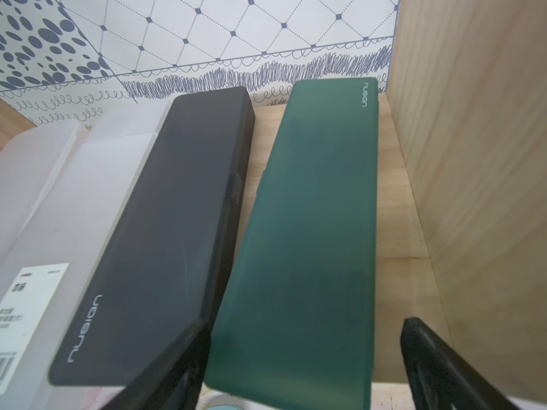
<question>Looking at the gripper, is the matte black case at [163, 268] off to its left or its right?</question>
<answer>left</answer>
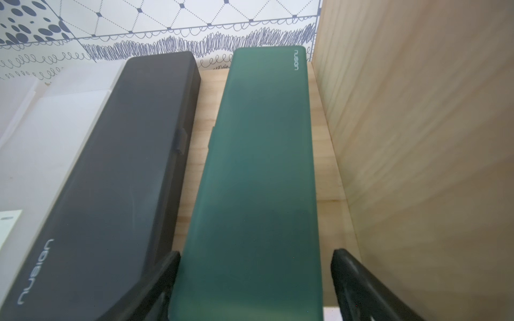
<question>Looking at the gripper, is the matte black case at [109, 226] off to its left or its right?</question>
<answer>left</answer>
